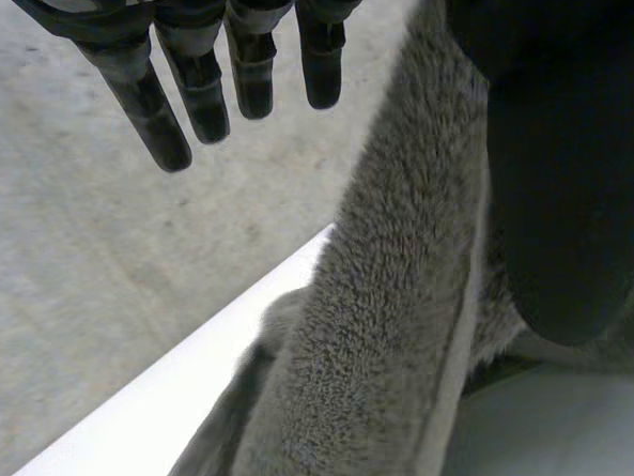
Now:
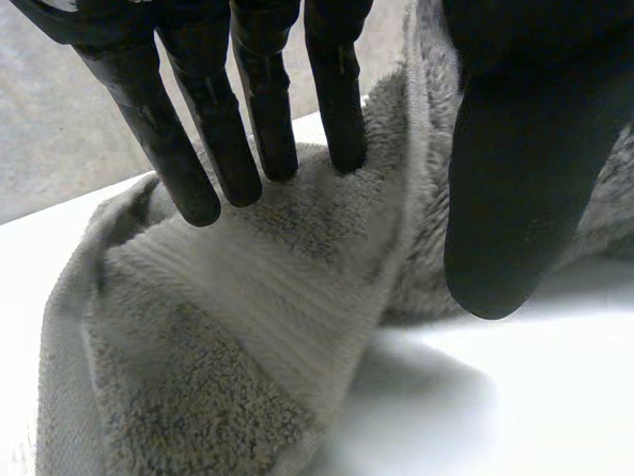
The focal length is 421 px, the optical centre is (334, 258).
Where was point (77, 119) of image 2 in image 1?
[95, 319]
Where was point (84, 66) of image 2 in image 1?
[94, 267]
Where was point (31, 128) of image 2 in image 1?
[52, 344]
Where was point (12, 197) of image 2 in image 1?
[43, 422]
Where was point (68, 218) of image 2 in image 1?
[108, 429]
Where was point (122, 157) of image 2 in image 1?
[145, 342]
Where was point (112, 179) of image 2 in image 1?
[140, 367]
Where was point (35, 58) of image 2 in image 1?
[47, 275]
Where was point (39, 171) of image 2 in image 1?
[66, 385]
